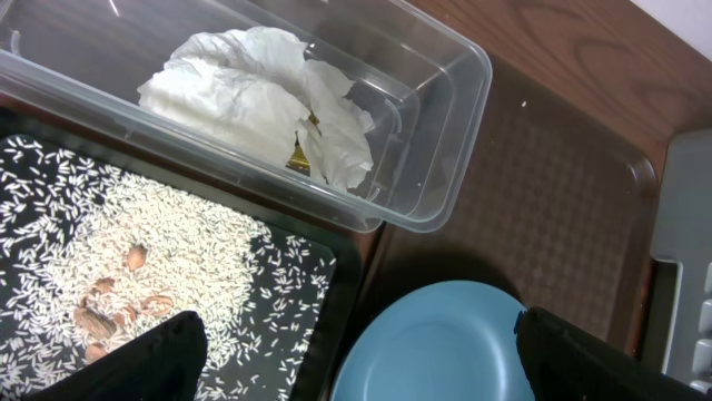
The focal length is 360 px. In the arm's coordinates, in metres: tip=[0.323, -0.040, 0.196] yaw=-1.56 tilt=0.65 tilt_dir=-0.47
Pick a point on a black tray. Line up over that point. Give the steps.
Black tray: pixel (68, 138)
Spot straight below the gripper: (273, 269)
Offset right in the image ≈ -0.142 m
Offset up in the image ≈ 0.091 m
Image right, in the arm's axes = (cos(yaw), sin(yaw)) = (cos(-1.56), sin(-1.56)) = (0.011, -1.000)
Image up, in the arm's axes = (-sin(yaw), cos(yaw)) = (1.000, 0.011)
Move = offset right · image right + offset up · image up = -0.142 · (0.011, -1.000) + 0.091 · (1.000, 0.011) = (0.089, 0.143) m
Goal = tip + move = (0.323, -0.040) + (0.089, 0.143) = (0.412, 0.103) m
Distance to move = √(0.089² + 0.143²) = 0.168 m
Already lined up (within 0.02 m)? 0.168 ≥ 0.02, so no
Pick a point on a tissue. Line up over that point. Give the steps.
Tissue: pixel (238, 87)
Spot straight below the gripper: (273, 269)
Offset right in the image ≈ -0.032 m
Offset up in the image ≈ 0.115 m
Image right, in the arm's axes = (cos(yaw), sin(yaw)) = (cos(-1.56), sin(-1.56)) = (0.011, -1.000)
Image up, in the arm's axes = (-sin(yaw), cos(yaw)) = (1.000, 0.011)
Move = offset right · image right + offset up · image up = -0.032 · (0.011, -1.000) + 0.115 · (1.000, 0.011) = (0.115, 0.033) m
Goal = tip + move = (0.323, -0.040) + (0.115, 0.033) = (0.438, -0.007) m
Distance to move = √(0.115² + 0.033²) = 0.120 m
Already lined up (within 0.02 m)? 0.120 ≥ 0.02, so no
